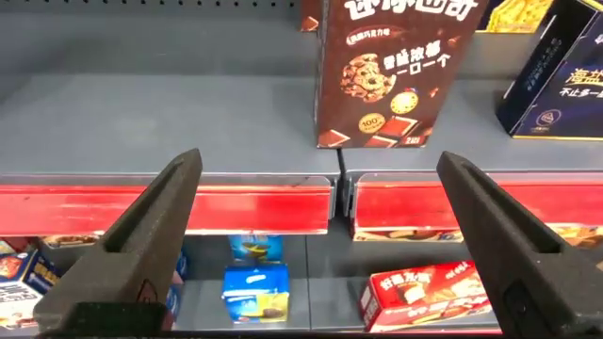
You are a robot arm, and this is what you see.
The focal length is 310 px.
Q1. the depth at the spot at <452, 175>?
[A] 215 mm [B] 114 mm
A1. B

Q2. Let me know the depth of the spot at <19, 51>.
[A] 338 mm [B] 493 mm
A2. A

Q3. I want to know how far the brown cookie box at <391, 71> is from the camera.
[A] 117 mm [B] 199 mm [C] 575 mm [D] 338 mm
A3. B

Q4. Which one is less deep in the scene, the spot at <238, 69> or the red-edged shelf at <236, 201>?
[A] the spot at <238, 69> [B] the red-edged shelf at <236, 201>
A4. B

